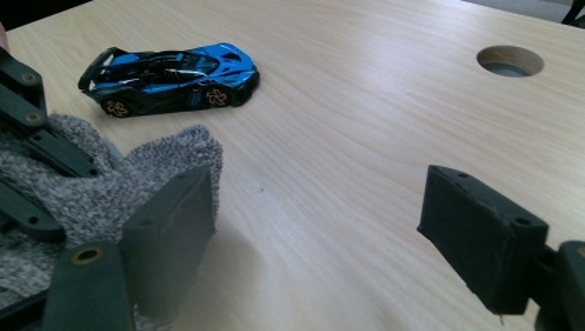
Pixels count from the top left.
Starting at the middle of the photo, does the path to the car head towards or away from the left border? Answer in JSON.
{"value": "towards"}

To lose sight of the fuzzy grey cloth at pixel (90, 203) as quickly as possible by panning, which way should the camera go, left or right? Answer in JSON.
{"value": "right"}

